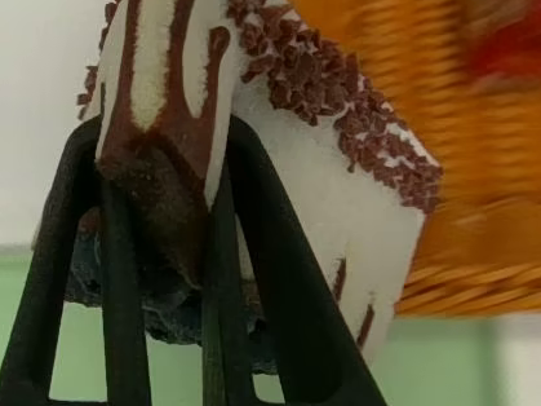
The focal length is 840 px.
Q1. Taking depth into account, what's the distance between the spot at pixel (487, 341) and the spot at pixel (451, 164)? Measure in centimeters.
A1. 6.9 cm

Q2. Based on this photo, what's the distance between the spot at pixel (326, 22) and the spot at pixel (495, 89)? Measure in centimeters.
A2. 6.9 cm

Q3. please estimate depth for the spot at pixel (451, 164)
Measure in centimeters.
A3. 34.9 cm

Q4. depth of the spot at pixel (495, 89)
Measure in centimeters.
A4. 34.4 cm

